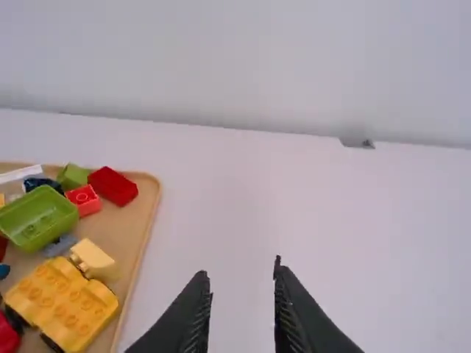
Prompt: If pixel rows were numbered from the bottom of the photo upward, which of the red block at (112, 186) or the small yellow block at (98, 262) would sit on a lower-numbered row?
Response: the small yellow block

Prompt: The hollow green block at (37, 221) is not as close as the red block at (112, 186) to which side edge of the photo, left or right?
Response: right

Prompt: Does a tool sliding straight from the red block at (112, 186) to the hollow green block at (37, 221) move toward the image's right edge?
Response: no

